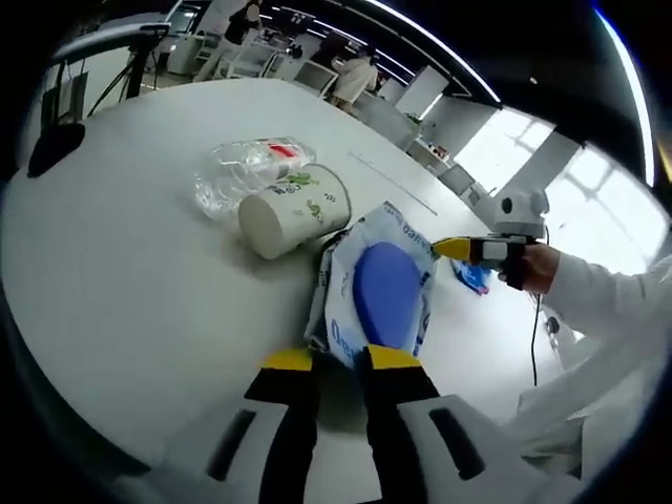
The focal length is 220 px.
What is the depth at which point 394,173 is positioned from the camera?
586 millimetres

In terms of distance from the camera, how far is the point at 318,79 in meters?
1.839

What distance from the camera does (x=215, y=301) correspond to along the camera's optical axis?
130 millimetres

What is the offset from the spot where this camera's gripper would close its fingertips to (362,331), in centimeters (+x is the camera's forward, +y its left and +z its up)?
(2.0, -1.6, -0.5)

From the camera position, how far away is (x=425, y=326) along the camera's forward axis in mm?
205

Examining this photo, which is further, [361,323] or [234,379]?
[361,323]

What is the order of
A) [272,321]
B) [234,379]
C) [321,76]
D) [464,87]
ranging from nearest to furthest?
[234,379] < [272,321] < [321,76] < [464,87]

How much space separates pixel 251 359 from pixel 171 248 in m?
0.101

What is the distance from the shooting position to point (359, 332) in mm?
139

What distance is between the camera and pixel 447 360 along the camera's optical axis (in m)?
0.219

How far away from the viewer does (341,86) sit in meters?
2.103

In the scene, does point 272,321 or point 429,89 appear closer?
point 272,321

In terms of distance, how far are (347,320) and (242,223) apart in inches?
4.45

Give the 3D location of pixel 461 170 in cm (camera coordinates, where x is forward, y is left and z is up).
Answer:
(273.9, -171.5, 114.8)

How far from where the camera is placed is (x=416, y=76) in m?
4.157

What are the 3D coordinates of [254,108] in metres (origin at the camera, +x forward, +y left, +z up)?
(0.385, 0.194, 0.309)

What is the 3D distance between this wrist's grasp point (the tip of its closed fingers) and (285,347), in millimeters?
44

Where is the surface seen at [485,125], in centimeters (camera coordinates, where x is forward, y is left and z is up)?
(330.8, -291.9, 254.8)

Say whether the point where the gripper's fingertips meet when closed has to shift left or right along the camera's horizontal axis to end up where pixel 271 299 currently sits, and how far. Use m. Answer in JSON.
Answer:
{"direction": "left", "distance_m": 0.051}

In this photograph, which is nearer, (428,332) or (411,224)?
(428,332)

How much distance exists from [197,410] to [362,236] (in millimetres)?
181

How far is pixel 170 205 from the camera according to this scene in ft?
0.488

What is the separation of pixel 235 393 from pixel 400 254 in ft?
0.609

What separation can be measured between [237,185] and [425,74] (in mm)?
6301

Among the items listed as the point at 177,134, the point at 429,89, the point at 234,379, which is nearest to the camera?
the point at 234,379

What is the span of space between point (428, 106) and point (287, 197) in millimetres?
6243

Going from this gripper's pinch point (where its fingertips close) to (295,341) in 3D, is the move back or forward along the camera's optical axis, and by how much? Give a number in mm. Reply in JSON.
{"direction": "forward", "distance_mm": 22}
